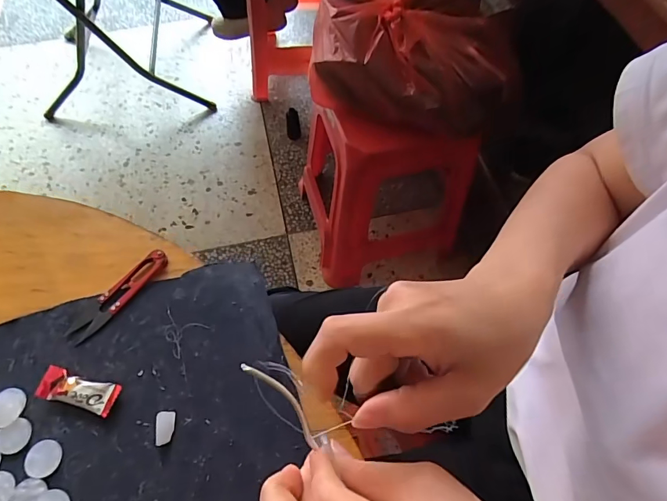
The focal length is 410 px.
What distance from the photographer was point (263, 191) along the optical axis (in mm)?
1269

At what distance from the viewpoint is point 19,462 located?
0.987 feet

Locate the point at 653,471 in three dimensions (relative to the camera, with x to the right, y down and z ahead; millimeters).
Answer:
(153, 106, 205)

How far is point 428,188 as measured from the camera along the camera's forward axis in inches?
47.59

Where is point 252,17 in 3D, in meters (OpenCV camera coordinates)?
(-0.252, -0.715, 1.260)

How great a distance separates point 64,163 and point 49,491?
4.195ft

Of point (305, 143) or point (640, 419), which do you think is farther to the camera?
point (305, 143)

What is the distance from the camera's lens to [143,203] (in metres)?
1.223

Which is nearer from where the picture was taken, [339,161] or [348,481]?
[348,481]

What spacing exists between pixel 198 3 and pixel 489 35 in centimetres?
131.7

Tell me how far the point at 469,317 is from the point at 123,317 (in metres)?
0.299

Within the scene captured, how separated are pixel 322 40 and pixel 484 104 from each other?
31.7 cm

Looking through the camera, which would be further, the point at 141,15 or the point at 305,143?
the point at 141,15

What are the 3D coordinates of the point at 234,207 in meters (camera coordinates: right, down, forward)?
(-0.303, -0.130, 1.251)

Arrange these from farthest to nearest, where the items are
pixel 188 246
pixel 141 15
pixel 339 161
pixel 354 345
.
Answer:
pixel 141 15 > pixel 188 246 > pixel 339 161 > pixel 354 345

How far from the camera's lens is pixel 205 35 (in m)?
1.564

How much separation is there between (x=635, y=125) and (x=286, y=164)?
111.6 centimetres

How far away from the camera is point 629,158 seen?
11.51 inches

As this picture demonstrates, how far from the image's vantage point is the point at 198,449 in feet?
1.011

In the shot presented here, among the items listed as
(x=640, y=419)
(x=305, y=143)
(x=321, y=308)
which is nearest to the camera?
(x=640, y=419)

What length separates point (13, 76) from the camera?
1.447 metres

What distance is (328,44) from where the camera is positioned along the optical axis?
73.6 cm

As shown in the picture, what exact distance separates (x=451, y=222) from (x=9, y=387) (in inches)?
36.48
